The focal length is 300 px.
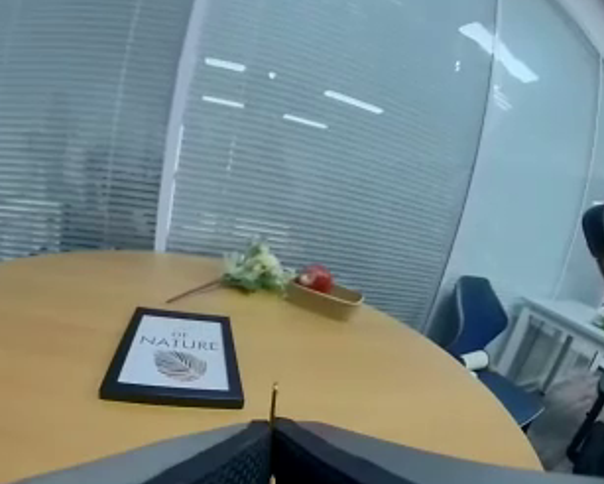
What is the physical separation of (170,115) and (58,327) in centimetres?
61.5

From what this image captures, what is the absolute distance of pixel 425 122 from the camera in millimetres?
989

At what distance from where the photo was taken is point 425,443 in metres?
0.29

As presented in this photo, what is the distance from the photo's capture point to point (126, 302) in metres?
0.44

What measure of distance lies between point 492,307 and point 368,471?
1.41 m

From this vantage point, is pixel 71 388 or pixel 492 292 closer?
pixel 71 388

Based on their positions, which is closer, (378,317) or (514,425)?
(514,425)

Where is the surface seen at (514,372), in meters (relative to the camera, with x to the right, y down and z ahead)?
(1.302, 0.744, 1.526)

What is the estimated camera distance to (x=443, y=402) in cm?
38.1

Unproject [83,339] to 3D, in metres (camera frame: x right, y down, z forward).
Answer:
(-0.284, 0.124, 0.313)

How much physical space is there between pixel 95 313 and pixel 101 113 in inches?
23.18

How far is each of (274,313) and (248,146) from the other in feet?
1.62

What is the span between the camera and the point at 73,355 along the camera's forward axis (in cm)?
27.8

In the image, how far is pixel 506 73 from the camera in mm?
1064

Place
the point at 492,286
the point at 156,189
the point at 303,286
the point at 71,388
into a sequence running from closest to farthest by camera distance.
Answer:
the point at 71,388 → the point at 303,286 → the point at 156,189 → the point at 492,286

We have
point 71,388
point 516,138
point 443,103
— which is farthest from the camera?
point 516,138

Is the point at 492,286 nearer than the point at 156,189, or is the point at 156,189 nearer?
the point at 156,189

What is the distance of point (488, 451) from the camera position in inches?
11.36

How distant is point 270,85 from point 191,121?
0.793 feet

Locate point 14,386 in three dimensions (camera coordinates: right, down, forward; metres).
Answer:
(-0.289, 0.143, 0.196)

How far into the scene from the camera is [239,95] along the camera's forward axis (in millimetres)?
777

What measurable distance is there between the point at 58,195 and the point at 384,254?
3.457 ft

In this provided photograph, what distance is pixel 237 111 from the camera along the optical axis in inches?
30.89
